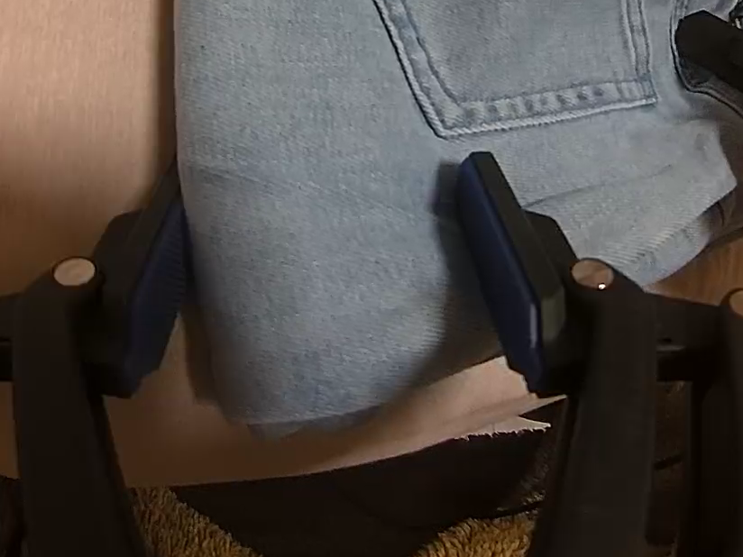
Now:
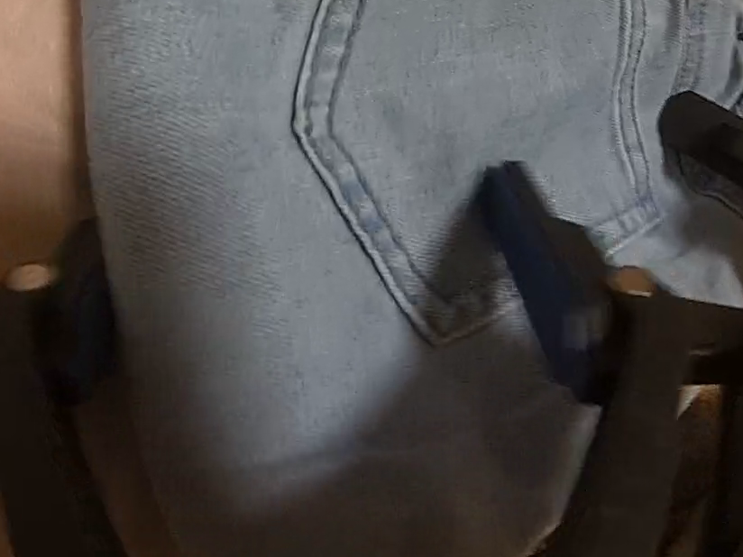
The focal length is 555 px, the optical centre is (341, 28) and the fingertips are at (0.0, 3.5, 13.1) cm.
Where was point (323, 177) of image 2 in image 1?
out of view
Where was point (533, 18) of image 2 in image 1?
out of view
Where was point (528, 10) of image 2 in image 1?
out of view
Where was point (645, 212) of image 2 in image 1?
[642, 89]
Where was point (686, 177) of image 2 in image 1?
[683, 73]
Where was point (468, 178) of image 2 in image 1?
[487, 3]
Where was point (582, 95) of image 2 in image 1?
out of view
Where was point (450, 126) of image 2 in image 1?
out of view
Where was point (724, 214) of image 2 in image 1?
[717, 106]
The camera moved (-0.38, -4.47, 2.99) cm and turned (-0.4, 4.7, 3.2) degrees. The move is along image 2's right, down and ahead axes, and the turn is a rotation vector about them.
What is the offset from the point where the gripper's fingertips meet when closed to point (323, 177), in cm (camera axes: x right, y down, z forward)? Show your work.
Match in image 1: out of view, so can't triangulate
Depth ≈ 10.3 cm
Right of the camera = (x - centre x) · depth / focal length = (323 - 341) · 10.3 / 555 = -0.3 cm
Down from the camera = (y - centre y) · depth / focal length = (177 - 28) · 10.3 / 555 = 2.8 cm
From the fingertips = (right, down, depth) - fingertips = (-0.3, 2.8, 10.3) - (0.0, 3.5, 13.1) = (-0.3, -0.7, -2.8) cm
Would the fingertips close on that exact spot? maybe
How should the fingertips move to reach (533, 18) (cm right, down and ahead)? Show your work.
Match in image 1: out of view, so can't triangulate
Depth ≈ 12.9 cm
Right of the camera ≈ 4.7 cm
Down from the camera ≈ -0.2 cm
From the fingertips = (right, down, depth) - fingertips = (4.7, -0.2, 12.9) - (0.0, 3.5, 13.1) = (4.7, -3.7, -0.2) cm
Would the fingertips close on that exact spot? no
